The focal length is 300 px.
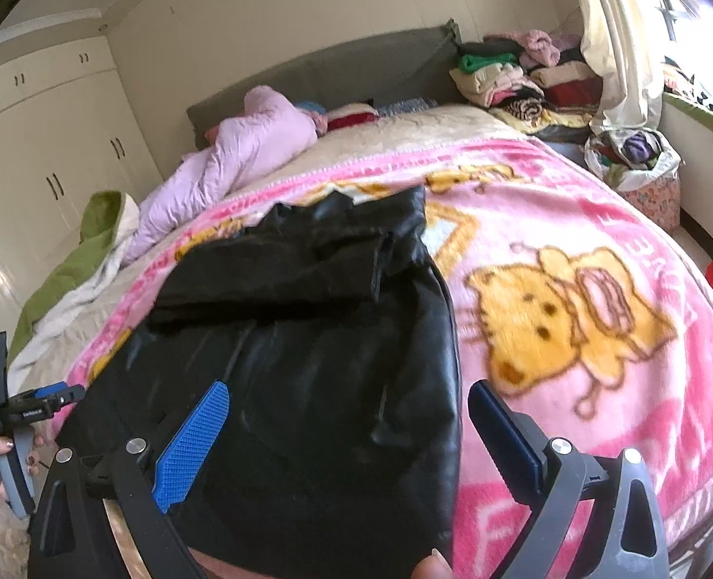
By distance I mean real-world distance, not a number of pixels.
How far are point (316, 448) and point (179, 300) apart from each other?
31.1 centimetres

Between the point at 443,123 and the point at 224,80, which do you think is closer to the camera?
the point at 443,123

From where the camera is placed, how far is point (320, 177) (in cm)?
75.1

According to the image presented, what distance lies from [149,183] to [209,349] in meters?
2.96

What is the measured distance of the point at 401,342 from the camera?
242 millimetres

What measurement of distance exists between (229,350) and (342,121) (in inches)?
66.98

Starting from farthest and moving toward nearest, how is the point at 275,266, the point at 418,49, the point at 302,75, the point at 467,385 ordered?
the point at 302,75 → the point at 418,49 → the point at 275,266 → the point at 467,385

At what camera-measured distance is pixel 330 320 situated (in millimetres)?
293

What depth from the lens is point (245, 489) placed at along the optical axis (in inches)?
6.70

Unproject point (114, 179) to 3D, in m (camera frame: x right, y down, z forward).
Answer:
(-2.135, -1.009, 1.846)

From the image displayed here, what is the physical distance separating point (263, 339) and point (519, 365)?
0.790 ft

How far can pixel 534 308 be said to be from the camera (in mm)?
234

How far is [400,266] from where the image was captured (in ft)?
1.02

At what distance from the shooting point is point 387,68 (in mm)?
1582

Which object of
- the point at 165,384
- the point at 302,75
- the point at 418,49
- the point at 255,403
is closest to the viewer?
the point at 255,403

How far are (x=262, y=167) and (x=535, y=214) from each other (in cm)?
100.8

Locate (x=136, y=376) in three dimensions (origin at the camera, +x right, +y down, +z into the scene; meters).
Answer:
(-0.280, 0.109, 0.290)

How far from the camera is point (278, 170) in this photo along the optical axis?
3.654 ft

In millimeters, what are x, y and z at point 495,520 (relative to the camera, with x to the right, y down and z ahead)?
(89, 143, 129)

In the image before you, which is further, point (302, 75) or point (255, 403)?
point (302, 75)

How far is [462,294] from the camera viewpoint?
10.89 inches

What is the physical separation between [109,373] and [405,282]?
0.42 meters

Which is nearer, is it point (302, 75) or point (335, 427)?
point (335, 427)
